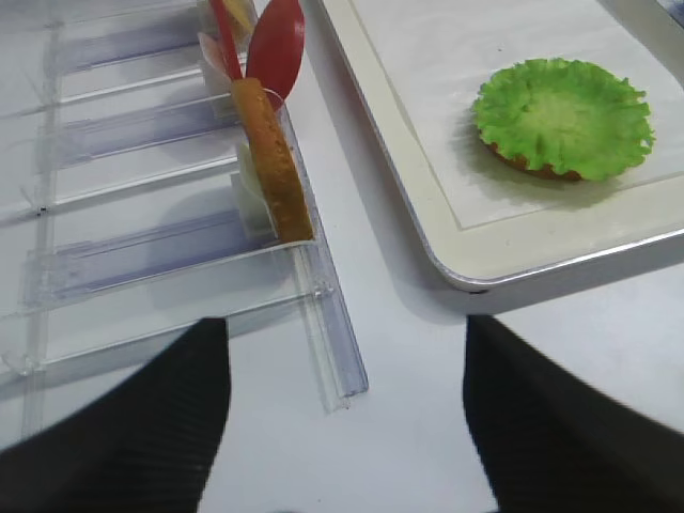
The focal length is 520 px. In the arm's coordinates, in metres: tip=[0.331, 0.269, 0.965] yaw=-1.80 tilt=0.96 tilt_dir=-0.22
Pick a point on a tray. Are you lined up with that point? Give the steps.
Tray: pixel (493, 230)
Spot straight below the gripper: (351, 474)
Offset right in the picture ≈ 0.093 m
Offset up in the picture ≈ 0.139 m
Picture right, in the arm's axes = (cos(yaw), sin(yaw)) = (cos(-1.80), sin(-1.80)) = (-0.227, -0.974)
Picture up, in the arm's axes = (-sin(yaw), cos(yaw)) = (0.974, -0.227)
Move = offset right × picture right + offset up × picture up = 0.093 × (-0.227, -0.974) + 0.139 × (0.974, -0.227) = (0.114, -0.122) m
New position = tip + move = (0.331, 0.269) + (0.114, -0.122) = (0.445, 0.147) m
Length of the move = √(0.114² + (-0.122)²) = 0.167 m
Lined up (within 0.02 m)? 0.167 ≥ 0.02, so no
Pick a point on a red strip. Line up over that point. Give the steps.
Red strip: pixel (229, 45)
Spot straight below the gripper: (351, 474)
Offset right in the picture ≈ -0.074 m
Offset up in the picture ≈ 0.247 m
Picture right, in the arm's axes = (cos(yaw), sin(yaw)) = (cos(-1.80), sin(-1.80)) = (-0.227, -0.974)
Picture up, in the arm's axes = (-sin(yaw), cos(yaw)) = (0.974, -0.227)
Move = offset right × picture right + offset up × picture up = -0.074 × (-0.227, -0.974) + 0.247 × (0.974, -0.227) = (0.257, 0.016) m
New position = tip + move = (0.331, 0.269) + (0.257, 0.016) = (0.588, 0.285) m
Length of the move = √(0.257² + 0.016²) = 0.257 m
Already lined up (within 0.02 m)? 0.257 ≥ 0.02, so no
